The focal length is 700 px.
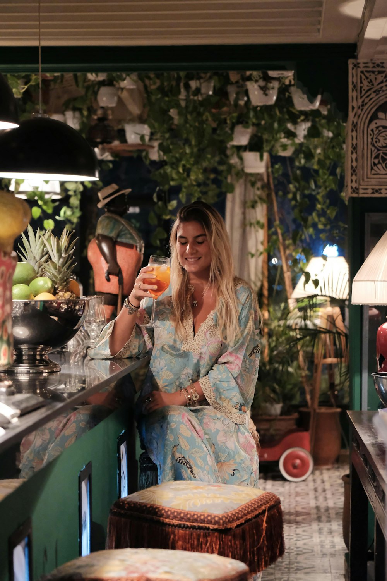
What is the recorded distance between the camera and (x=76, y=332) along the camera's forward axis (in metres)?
2.42

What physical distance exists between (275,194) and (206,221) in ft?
15.1

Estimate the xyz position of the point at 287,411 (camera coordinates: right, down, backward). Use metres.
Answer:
(0.85, 1.09, -6.30)

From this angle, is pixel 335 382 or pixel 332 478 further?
pixel 335 382

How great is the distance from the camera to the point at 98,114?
6.38 m

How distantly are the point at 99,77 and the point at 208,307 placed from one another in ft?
9.35

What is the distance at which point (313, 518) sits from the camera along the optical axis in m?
4.57

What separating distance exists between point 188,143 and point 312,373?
266cm

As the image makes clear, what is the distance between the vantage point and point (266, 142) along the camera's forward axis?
6.23 meters

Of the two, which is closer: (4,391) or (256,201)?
(4,391)

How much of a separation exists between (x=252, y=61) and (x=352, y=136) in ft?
2.19

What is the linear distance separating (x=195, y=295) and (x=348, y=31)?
4.86 ft

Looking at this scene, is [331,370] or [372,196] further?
[331,370]

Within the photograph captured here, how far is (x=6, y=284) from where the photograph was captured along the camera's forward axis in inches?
64.9

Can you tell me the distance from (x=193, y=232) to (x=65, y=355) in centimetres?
78

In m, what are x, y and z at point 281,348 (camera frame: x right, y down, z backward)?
(0.82, 0.54, -6.52)

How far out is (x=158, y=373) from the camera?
3027 millimetres

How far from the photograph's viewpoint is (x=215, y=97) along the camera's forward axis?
512 centimetres

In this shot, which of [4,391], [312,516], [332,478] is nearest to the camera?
[4,391]

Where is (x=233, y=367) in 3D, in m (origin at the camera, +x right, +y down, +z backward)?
(0.17, 0.32, -2.94)

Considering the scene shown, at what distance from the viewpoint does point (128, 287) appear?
4.50 m

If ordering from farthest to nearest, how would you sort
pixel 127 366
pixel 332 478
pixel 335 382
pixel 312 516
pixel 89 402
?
pixel 335 382, pixel 332 478, pixel 312 516, pixel 127 366, pixel 89 402

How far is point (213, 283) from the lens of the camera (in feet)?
10.4
